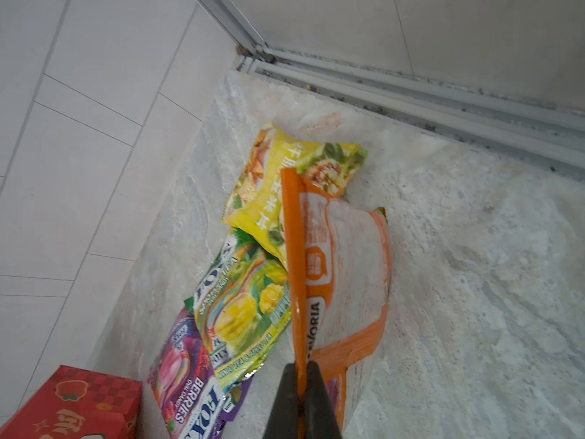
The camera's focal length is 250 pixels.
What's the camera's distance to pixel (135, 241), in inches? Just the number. 21
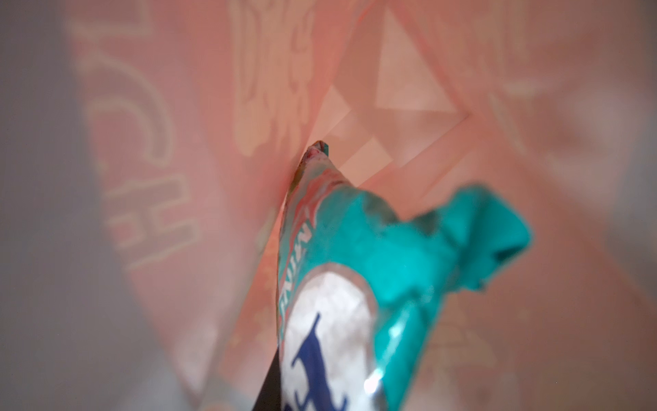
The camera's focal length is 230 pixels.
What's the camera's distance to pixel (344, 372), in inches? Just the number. 2
